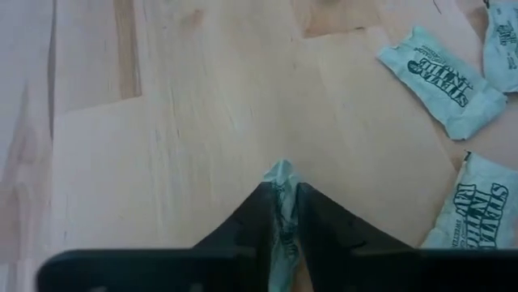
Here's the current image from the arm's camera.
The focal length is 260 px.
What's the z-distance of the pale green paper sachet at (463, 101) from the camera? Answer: 119 mm
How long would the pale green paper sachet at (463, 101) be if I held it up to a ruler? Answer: 55 mm
